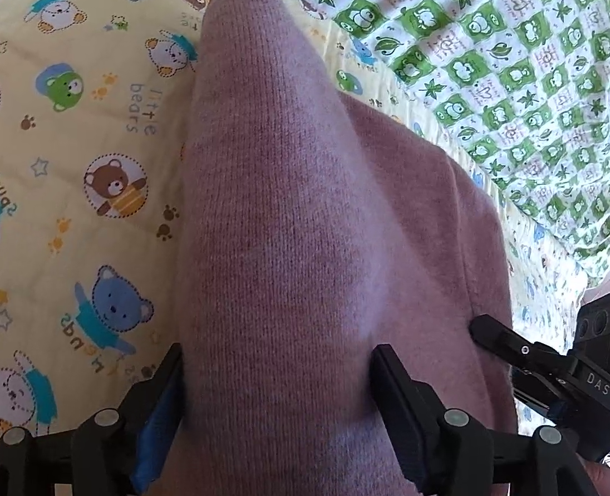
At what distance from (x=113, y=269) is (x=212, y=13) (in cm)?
13.3

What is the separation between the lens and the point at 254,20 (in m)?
0.130

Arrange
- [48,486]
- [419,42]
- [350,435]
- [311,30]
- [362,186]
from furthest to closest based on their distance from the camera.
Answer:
[419,42] → [311,30] → [362,186] → [350,435] → [48,486]

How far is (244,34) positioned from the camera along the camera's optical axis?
4.95 inches

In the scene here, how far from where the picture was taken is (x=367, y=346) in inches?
4.24

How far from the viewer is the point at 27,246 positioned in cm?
10.1

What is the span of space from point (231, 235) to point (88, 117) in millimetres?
98

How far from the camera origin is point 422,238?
0.597 feet

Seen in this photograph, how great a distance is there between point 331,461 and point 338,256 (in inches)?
2.42

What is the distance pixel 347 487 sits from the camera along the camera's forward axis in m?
0.084

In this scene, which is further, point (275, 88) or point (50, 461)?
point (275, 88)

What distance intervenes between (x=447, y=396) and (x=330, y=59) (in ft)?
0.797

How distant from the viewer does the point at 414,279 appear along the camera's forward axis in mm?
165

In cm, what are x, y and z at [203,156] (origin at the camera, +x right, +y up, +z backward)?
(-3.4, 3.2, -11.1)

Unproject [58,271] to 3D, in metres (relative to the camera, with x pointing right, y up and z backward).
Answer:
(-0.094, -0.008, -0.107)

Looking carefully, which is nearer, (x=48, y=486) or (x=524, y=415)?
(x=48, y=486)

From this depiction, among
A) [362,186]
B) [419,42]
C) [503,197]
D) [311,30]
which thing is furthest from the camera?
[503,197]

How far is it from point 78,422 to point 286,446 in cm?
8.0

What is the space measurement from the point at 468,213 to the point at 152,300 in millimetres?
195

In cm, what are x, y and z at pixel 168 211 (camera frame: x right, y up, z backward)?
(-6.1, 1.7, -14.4)

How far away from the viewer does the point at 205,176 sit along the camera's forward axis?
0.107 metres

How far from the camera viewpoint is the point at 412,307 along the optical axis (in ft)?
0.513

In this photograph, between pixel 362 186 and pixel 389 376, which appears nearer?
pixel 389 376
